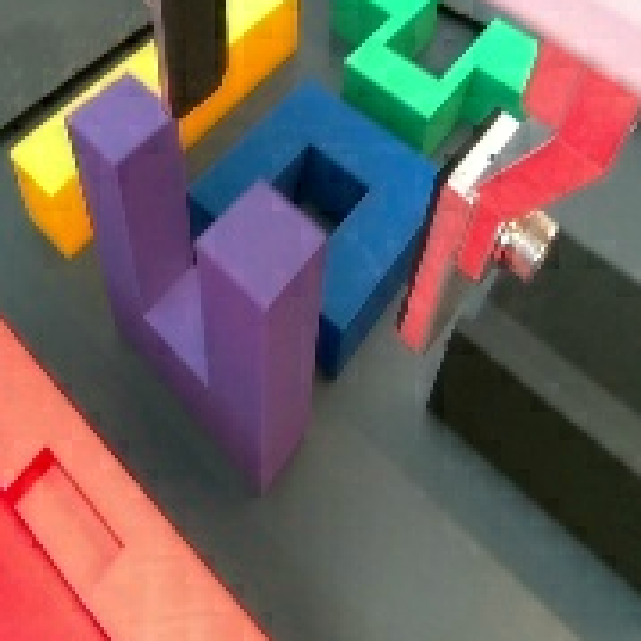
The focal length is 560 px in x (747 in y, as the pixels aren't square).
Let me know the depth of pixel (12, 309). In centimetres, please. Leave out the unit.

27.3

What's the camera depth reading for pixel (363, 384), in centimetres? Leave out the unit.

27.4

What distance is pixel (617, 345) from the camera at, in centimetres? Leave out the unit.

27.4

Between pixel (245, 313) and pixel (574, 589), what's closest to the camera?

pixel (245, 313)

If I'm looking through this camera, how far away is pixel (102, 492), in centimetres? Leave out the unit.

18.0

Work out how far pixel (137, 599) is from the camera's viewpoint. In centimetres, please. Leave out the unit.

16.6

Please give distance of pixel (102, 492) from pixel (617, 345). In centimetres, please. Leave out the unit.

23.2

